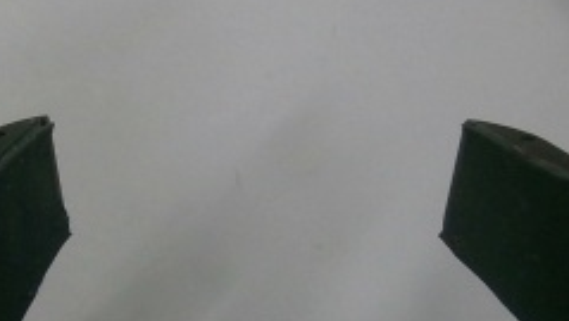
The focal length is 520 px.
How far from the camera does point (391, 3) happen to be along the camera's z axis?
0.655 ft

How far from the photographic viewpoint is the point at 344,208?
0.164m

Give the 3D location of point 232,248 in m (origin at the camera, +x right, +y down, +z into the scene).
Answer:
(-0.016, 0.026, 0.152)

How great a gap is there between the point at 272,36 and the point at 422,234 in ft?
0.274

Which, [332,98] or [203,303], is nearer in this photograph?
[203,303]

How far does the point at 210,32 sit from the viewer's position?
180mm

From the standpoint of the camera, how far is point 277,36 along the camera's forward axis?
0.606 feet

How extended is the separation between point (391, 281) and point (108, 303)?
3.29 inches

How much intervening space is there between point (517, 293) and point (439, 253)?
0.240 ft

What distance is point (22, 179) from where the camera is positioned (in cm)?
8.5

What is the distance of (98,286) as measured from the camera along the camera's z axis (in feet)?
0.457

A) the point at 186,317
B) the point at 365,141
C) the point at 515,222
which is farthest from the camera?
the point at 365,141

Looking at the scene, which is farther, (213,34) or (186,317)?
(213,34)

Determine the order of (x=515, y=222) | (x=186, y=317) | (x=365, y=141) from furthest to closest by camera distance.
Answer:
(x=365, y=141)
(x=186, y=317)
(x=515, y=222)

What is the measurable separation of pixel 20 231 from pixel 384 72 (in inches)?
5.41

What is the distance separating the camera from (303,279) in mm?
153

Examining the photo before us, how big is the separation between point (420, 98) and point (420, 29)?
0.029m

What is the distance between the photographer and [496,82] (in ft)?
0.638

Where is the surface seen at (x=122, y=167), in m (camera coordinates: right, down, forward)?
(-0.050, 0.002, 0.155)

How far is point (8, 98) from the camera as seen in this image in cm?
15.7

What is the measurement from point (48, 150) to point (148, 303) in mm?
63

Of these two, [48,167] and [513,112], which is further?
[513,112]

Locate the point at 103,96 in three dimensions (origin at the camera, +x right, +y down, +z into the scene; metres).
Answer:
(-0.059, -0.021, 0.163)
